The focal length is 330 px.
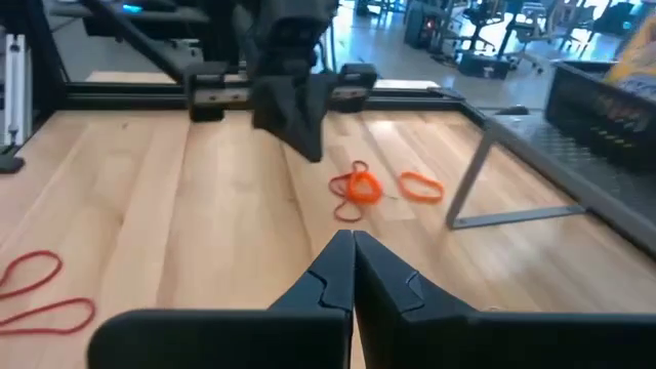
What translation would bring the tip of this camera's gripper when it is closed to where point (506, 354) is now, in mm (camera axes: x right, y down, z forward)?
(9, -1, -75)

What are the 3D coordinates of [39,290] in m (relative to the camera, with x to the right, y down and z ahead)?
(-0.232, 0.084, 0.266)

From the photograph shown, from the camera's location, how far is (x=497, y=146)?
0.581 metres

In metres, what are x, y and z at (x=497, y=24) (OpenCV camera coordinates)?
(2.269, -2.138, 4.323)

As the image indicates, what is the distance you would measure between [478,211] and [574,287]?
12.6 centimetres

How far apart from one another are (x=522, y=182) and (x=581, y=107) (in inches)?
9.49

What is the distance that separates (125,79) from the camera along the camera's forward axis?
0.627 metres

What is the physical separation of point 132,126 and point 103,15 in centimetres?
15.6

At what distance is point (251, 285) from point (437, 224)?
222mm

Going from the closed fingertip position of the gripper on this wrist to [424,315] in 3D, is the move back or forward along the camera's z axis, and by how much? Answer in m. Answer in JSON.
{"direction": "back", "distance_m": 0.053}

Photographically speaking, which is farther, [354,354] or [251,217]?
[251,217]

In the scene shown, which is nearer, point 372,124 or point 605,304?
point 605,304

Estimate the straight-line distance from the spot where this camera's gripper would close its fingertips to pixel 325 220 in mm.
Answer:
264

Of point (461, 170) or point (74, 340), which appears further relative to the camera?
point (461, 170)

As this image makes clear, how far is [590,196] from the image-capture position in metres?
0.227

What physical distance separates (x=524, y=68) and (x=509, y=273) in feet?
17.039

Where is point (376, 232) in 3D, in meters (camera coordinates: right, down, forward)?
(0.057, 0.050, 0.367)

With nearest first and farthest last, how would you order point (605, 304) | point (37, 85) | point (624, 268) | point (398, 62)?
point (605, 304), point (624, 268), point (37, 85), point (398, 62)

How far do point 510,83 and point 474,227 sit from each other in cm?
428.0

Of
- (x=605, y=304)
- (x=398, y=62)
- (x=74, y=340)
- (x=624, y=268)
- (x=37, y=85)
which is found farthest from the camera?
(x=398, y=62)

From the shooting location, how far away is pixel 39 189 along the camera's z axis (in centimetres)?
36.3

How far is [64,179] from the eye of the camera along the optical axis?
1.249ft

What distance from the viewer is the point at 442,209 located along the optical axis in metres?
0.414

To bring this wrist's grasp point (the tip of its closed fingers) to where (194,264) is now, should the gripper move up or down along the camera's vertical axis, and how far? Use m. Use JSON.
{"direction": "down", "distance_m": 0.054}

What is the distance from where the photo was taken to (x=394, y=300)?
6.2cm

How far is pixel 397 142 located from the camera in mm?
547

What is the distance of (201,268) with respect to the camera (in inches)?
11.89
